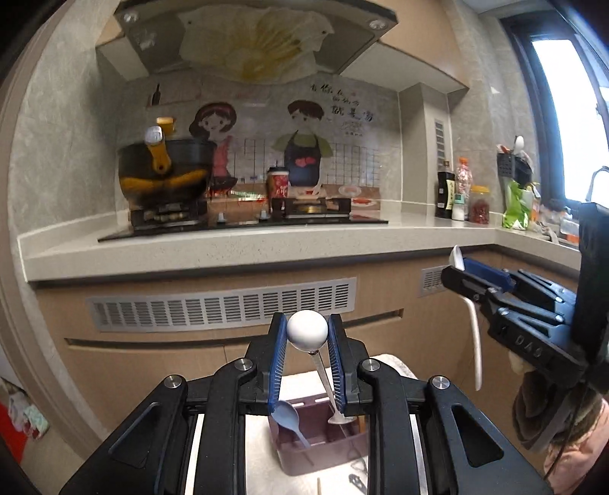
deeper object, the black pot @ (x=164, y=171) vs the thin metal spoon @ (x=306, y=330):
The black pot.
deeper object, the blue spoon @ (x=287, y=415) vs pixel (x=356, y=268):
Pixel (x=356, y=268).
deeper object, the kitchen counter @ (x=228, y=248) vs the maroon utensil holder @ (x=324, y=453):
The kitchen counter.
